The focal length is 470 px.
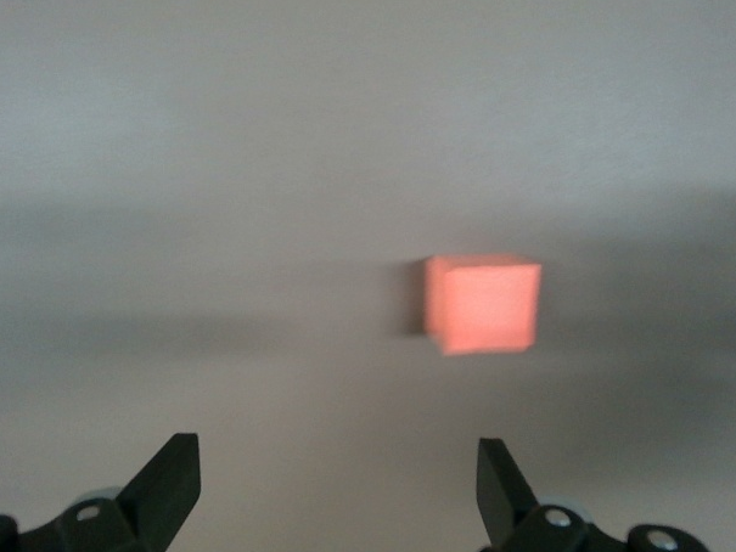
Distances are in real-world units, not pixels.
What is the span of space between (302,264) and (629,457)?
0.34 meters

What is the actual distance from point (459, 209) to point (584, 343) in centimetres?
15.8

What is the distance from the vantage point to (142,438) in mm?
382

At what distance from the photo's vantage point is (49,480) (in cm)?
38.3

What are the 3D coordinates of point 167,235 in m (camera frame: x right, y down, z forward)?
(-0.150, -0.030, 0.352)

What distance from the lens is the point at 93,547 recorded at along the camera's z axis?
9.0 centimetres

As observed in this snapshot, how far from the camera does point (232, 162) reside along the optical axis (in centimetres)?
34.6

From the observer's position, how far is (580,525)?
0.10 meters

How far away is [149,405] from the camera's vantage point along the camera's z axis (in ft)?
1.24

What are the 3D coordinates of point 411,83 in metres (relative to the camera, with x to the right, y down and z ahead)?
(0.032, -0.140, 0.344)

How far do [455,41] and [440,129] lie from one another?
0.201 ft

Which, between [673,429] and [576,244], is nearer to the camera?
[576,244]

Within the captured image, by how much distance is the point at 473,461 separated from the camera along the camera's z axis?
1.333 ft

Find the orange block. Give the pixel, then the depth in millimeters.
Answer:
(483, 303), 320 millimeters

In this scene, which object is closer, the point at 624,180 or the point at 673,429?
the point at 624,180

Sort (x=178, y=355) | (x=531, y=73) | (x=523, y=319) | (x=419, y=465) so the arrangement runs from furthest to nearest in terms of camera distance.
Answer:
1. (x=419, y=465)
2. (x=178, y=355)
3. (x=531, y=73)
4. (x=523, y=319)

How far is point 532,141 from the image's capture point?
14.09 inches

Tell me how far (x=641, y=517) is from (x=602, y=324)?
19.7 centimetres
